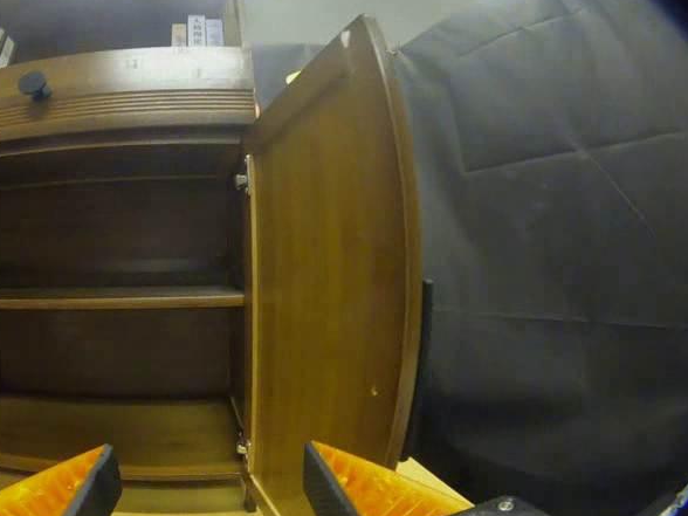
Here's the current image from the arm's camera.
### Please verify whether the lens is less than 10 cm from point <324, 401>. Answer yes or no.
no

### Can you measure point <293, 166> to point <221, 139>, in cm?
Straight line: 13.9 cm.

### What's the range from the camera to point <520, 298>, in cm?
It's roughly 67.5 cm from the lens.

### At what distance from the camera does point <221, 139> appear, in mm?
374 mm, roughly.

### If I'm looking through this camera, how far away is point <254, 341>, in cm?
It's about 38.7 cm away.

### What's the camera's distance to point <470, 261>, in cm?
Around 77.6 cm.

